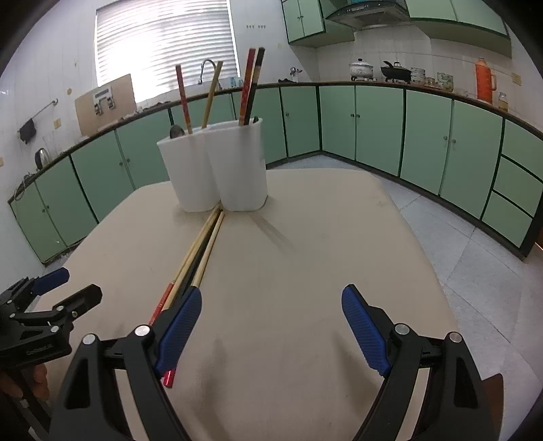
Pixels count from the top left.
Estimate how far from the lens the point at (243, 376) is.
(1) 12.0 centimetres
(2) 20.5 centimetres
(3) 35.0 centimetres
=> 1
Estimate how far from the lens the point at (260, 282) is.
(1) 33.4 centimetres
(2) 19.0 centimetres
(3) 103.3 centimetres
(4) 58.8 centimetres
=> 2
Estimate how far from the lens the point at (423, 307) is.
(1) 13.6 centimetres
(2) 20.8 centimetres
(3) 8.9 centimetres
(4) 31.7 centimetres
=> 1
Estimate how far from the lens the point at (236, 135) is.
(1) 12.7 centimetres
(2) 22.5 centimetres
=> 2
